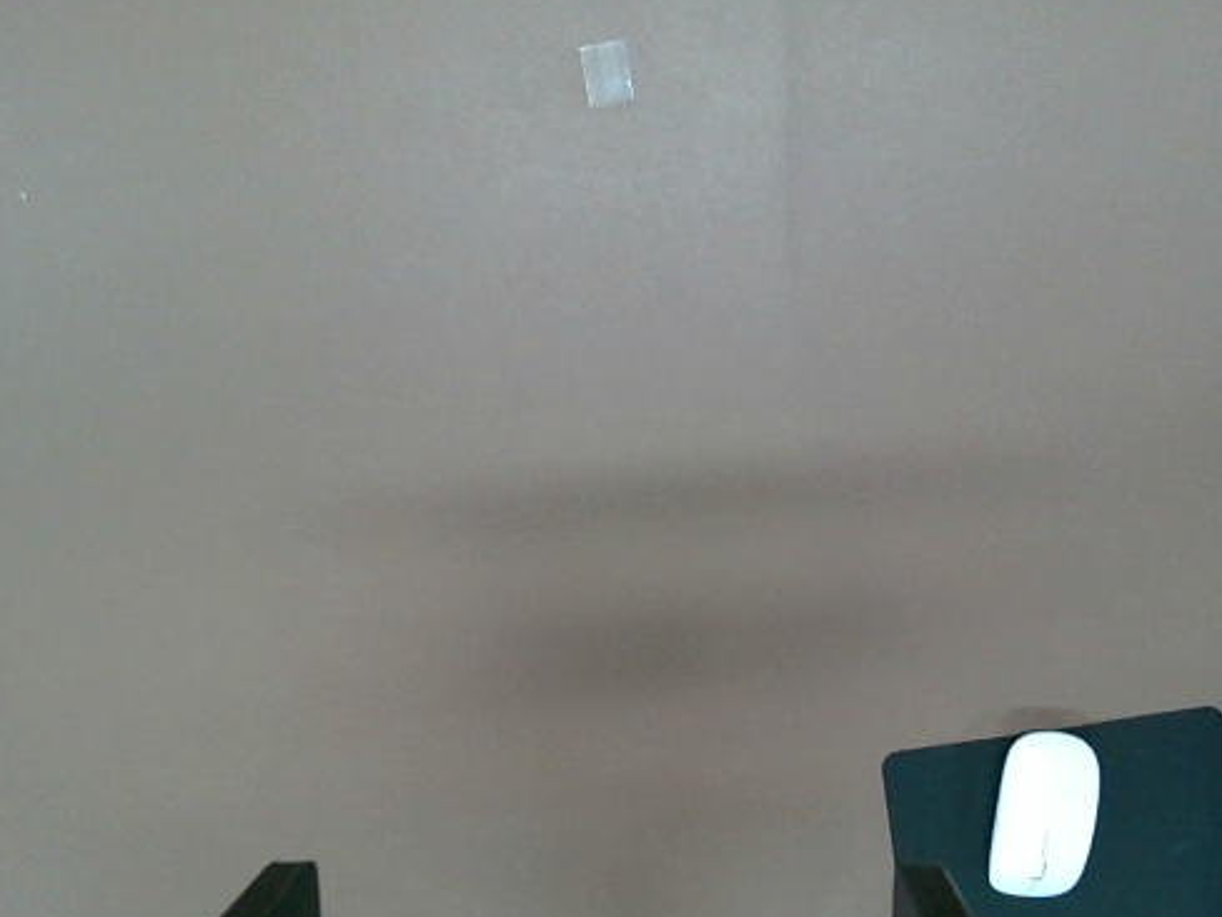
the white mouse width estimate: 59 millimeters
the white mouse depth: 579 millimeters
